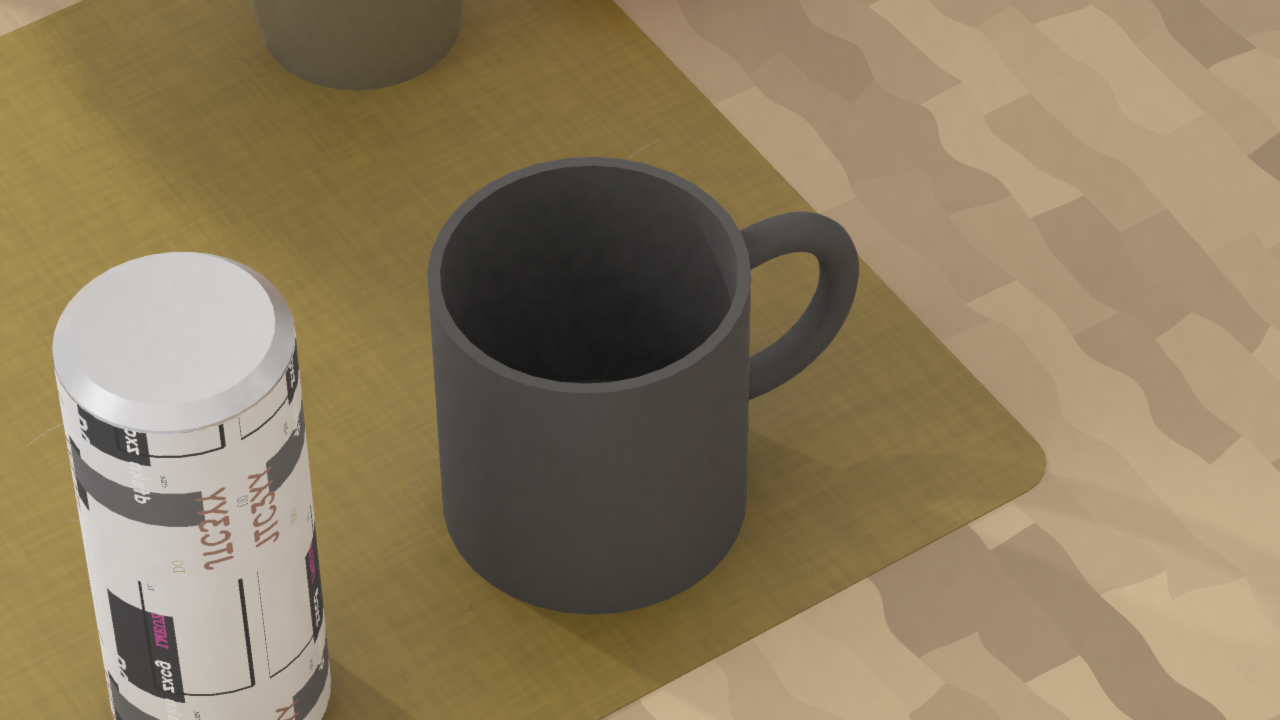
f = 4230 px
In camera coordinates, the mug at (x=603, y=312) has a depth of 1.07 m.
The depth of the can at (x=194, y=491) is 0.92 m.
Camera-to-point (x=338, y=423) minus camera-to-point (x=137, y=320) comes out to 0.16 m.
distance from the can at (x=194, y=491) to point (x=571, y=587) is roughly 0.14 m
